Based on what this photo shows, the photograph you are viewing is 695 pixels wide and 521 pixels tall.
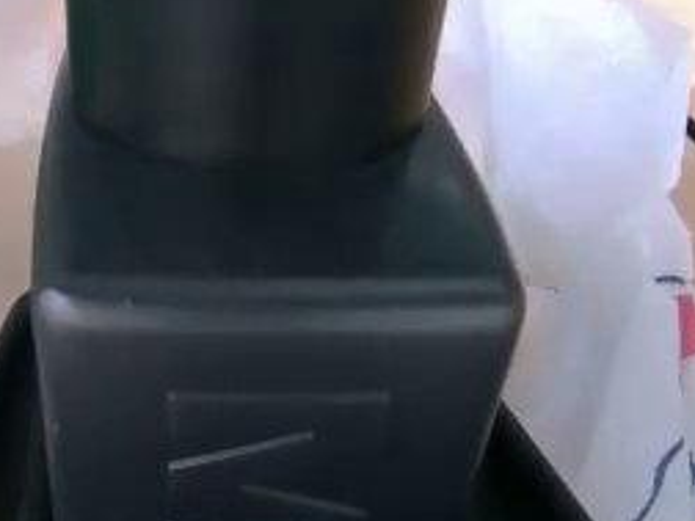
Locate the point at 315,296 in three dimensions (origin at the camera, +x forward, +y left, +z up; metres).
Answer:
(0.063, 0.002, -0.003)

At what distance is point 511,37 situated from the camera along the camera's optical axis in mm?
215

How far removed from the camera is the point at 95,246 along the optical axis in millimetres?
62

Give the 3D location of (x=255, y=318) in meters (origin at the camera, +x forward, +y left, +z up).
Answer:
(0.062, 0.006, -0.004)

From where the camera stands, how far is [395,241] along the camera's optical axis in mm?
68

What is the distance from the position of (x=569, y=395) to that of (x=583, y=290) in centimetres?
2.4

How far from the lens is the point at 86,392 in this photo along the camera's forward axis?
0.204 ft

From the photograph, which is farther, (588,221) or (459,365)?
(588,221)

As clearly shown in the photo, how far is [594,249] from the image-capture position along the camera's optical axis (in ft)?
0.71

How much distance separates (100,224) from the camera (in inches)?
2.51

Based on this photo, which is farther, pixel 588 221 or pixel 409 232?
pixel 588 221

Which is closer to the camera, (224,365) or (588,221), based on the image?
(224,365)

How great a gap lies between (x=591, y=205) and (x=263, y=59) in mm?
159

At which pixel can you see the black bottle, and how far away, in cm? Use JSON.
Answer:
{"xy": [271, 398], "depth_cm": 6.5}

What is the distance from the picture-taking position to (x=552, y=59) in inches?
8.36

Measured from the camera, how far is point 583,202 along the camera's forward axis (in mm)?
215
